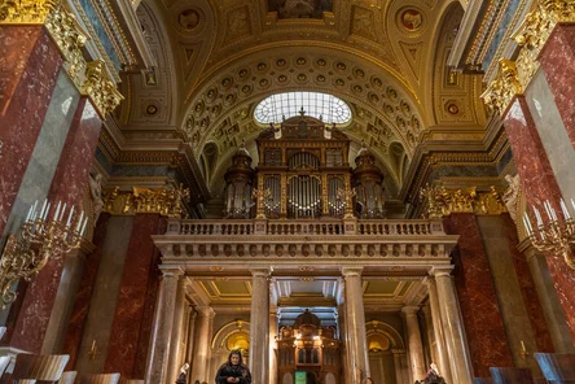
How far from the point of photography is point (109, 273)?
11994mm

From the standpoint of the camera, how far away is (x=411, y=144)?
52.8 feet

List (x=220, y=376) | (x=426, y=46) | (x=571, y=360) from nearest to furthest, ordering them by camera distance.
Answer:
(x=571, y=360)
(x=220, y=376)
(x=426, y=46)

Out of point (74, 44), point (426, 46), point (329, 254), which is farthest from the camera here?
point (426, 46)

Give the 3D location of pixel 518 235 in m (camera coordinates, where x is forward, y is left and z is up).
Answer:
(12.12, -6.76, -1.27)

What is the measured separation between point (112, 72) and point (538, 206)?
27.7ft

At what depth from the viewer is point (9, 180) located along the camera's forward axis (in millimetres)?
5930

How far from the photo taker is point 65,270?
11286 millimetres

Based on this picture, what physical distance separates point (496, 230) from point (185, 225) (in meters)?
9.43

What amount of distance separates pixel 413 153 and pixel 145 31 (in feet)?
31.9

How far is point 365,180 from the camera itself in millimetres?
15982

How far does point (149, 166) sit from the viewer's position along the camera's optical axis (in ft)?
45.1

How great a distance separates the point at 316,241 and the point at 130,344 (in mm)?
5647

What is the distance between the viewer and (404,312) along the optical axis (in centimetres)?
1559

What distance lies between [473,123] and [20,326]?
44.7 ft

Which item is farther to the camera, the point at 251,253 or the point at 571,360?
the point at 251,253

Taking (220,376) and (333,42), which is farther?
(333,42)

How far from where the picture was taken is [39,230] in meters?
6.14

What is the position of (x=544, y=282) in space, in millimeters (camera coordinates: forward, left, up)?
(10995, -6872, -2409)

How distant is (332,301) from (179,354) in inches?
256

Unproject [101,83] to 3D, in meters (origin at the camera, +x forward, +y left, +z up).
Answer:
(8.38, 3.58, 2.07)

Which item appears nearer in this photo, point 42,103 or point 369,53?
point 42,103

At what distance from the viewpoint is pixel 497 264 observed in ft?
39.2
